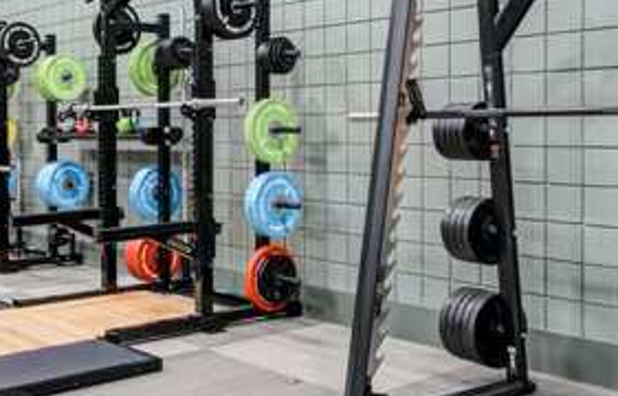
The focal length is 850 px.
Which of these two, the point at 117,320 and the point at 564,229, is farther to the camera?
the point at 117,320

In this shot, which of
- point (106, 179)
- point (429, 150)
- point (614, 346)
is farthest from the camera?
point (106, 179)

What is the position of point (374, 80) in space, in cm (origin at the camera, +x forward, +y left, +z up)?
(434, -32, 60)

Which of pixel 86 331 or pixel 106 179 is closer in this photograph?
pixel 86 331

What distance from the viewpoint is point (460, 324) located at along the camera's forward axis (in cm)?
320

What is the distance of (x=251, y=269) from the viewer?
4.45m

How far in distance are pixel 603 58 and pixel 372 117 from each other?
116cm

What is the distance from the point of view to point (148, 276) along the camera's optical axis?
17.1ft

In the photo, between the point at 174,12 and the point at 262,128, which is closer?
the point at 262,128

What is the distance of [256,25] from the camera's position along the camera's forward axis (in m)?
4.52

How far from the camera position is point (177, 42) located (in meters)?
4.78

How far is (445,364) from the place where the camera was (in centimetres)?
382

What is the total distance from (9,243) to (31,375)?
3.60 metres

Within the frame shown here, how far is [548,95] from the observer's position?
368cm

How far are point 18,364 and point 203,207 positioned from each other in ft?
4.26

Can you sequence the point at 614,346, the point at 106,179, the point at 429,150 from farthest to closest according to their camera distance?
the point at 106,179, the point at 429,150, the point at 614,346

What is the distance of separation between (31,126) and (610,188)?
16.9 ft

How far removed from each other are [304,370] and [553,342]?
1031 millimetres

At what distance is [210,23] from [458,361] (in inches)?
78.8

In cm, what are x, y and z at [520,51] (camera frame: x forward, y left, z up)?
(377, -90, 63)

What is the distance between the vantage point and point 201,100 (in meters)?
4.32

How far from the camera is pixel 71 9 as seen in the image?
651cm

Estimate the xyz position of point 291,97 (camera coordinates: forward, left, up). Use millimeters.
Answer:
(4814, 106, 567)
